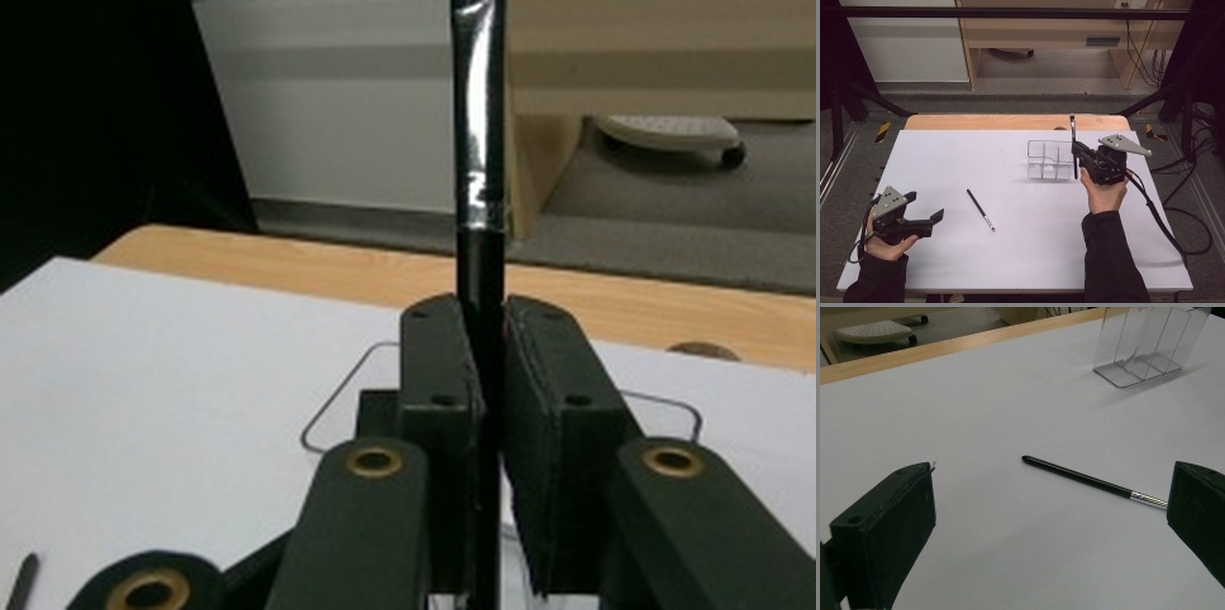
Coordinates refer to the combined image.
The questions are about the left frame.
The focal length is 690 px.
Say the depth of the upright black brush seen at 480,183. [inches] Answer in a sentence.
Its depth is about 3.9 inches.

Please tell me the depth of the surface at 102,450 as seen from the camera. [inches] Answer in a sentence.
It's about 16.0 inches away.

Which lies at a shorter distance from the camera: the surface at 323,428 or the surface at 738,139? Answer in a sentence.
The surface at 323,428 is closer.

I'd like the distance from the camera to the surface at 632,369. [inches] Answer in a sentence.
It's about 15.2 inches away.

